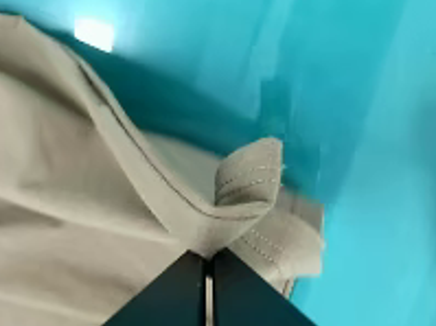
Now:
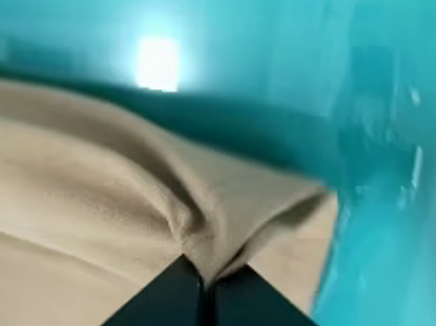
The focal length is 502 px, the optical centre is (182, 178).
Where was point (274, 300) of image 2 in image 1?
on the gripper
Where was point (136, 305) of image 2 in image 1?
on the gripper
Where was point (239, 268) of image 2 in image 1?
on the gripper
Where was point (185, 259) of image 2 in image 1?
on the gripper
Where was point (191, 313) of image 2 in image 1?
on the gripper
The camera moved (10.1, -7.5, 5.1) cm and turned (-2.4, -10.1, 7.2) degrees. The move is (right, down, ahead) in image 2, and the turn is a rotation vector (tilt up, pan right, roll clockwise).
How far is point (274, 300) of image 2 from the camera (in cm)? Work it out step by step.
Match in image 1: it moves with the camera, so can't triangulate
Estimated depth ≈ 11.9 cm
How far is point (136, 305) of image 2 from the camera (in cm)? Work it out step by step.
Match in image 1: it moves with the camera, so can't triangulate
Estimated depth ≈ 11.8 cm
